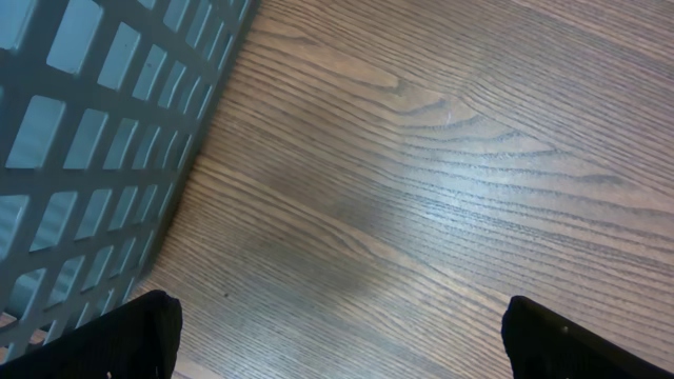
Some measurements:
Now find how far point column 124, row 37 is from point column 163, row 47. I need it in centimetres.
Roughly 3 centimetres.
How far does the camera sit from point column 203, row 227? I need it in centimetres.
28 centimetres.
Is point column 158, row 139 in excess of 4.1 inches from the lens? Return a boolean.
true
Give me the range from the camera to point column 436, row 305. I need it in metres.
0.27 metres or so.
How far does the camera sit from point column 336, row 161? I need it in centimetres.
28 centimetres from the camera.
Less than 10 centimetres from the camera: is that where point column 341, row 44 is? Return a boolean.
false
